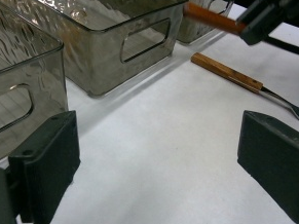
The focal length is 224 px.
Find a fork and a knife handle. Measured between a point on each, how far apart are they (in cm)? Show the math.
Fork: at (256, 87), depth ~ 27.6 cm
Knife handle: at (211, 18), depth ~ 23.4 cm
Gap across the image ~ 9.8 cm
Depth gap = 27.6 - 23.4 = 4.2 cm
Distance = sqrt(gap across the image**2 + depth gap**2) = sqrt(9.8**2 + 4.2**2) = 10.7 cm
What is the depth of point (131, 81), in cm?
26.5
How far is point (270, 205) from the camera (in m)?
0.18
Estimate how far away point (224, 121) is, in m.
0.24
